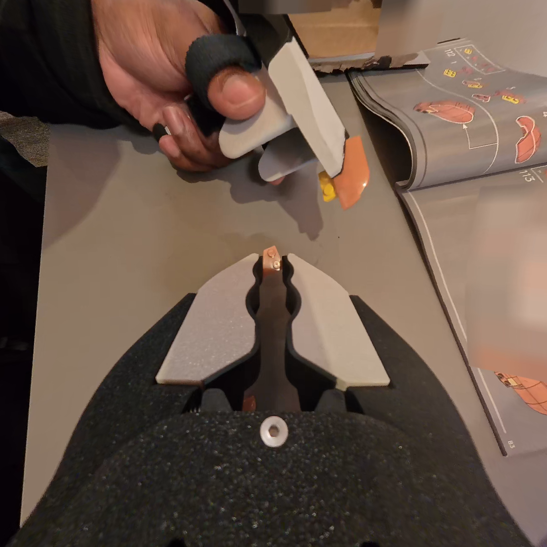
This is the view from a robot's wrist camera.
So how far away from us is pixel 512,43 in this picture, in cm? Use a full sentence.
Pixel 512,43 sits 23.1cm from the camera.
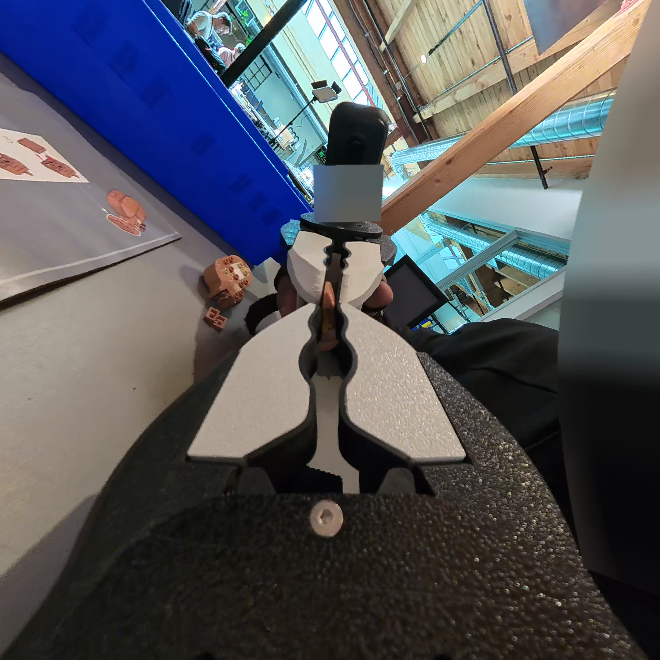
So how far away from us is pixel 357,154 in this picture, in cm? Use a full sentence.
Pixel 357,154 sits 22.0cm from the camera.
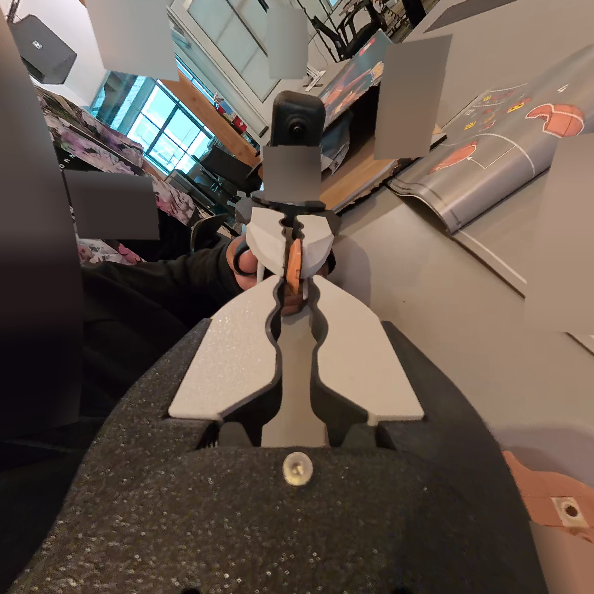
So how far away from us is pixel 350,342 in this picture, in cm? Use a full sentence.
Pixel 350,342 sits 8.6cm from the camera.
